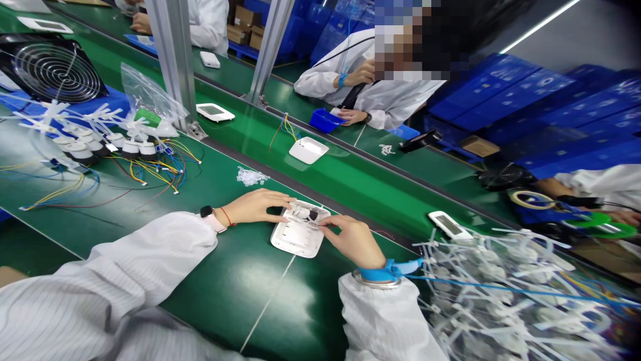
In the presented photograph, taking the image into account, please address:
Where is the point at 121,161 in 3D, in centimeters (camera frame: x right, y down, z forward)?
(-40.6, -5.5, 24.1)

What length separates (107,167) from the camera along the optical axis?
0.221 meters

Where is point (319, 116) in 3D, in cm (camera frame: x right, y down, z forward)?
(-0.9, -29.6, 62.3)

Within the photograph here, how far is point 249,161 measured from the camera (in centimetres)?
40.9

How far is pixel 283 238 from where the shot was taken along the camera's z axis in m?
0.322

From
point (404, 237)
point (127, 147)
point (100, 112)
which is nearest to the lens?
point (100, 112)

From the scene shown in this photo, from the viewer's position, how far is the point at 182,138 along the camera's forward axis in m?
0.351

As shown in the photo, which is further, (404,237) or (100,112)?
(404,237)

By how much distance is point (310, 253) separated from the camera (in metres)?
0.326

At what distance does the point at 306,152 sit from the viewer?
0.530 meters

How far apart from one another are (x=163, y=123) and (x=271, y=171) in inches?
11.74

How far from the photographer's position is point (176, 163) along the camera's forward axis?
29.5 cm

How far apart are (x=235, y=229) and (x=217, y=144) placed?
0.302 metres

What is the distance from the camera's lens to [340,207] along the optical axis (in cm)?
47.6

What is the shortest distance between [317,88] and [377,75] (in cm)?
21.3

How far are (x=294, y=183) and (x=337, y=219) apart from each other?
0.562ft

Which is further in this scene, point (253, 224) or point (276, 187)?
point (276, 187)

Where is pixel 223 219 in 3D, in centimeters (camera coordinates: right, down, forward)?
(-15.3, 8.5, 23.8)

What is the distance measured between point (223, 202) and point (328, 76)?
0.769m

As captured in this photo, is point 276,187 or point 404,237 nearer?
point 276,187

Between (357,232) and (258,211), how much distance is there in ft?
0.537

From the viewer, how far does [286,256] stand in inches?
12.49

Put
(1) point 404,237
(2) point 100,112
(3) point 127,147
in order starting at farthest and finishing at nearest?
(1) point 404,237
(3) point 127,147
(2) point 100,112
